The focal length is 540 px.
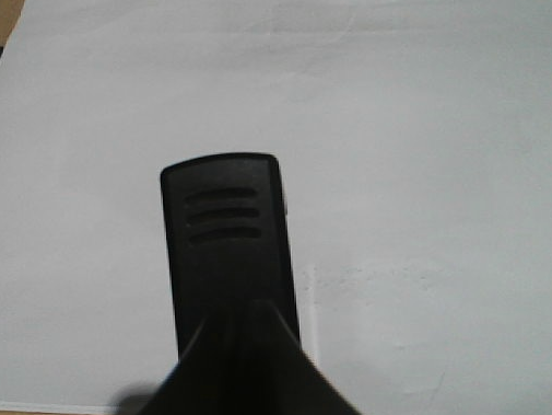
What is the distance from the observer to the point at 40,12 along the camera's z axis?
287mm

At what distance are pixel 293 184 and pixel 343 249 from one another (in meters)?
0.035

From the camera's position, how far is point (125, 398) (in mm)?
200

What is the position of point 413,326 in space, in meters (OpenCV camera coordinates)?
(0.050, 0.044, 0.203)

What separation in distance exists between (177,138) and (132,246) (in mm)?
54

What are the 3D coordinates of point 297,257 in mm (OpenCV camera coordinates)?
(9, 20, 217)

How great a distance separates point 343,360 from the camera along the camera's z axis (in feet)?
0.660

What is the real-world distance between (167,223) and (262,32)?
0.500 feet

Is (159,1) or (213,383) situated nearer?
(213,383)

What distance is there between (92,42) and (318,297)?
0.173 m

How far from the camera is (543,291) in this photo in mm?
204

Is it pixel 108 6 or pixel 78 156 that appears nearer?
pixel 78 156

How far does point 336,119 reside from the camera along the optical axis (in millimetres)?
238

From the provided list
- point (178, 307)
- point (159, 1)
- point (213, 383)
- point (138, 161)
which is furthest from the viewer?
point (159, 1)

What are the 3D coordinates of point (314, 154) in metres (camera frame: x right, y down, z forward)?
(0.016, -0.023, 0.233)

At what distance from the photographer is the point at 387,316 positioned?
205 millimetres

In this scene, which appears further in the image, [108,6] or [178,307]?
[108,6]

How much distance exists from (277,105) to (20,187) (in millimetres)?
123

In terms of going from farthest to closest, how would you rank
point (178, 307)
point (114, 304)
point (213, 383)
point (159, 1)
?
point (159, 1) > point (114, 304) > point (178, 307) > point (213, 383)

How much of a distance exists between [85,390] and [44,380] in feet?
0.058

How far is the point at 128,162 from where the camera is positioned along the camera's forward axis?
0.241m

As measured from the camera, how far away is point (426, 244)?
0.214m

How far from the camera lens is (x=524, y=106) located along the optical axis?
232 millimetres
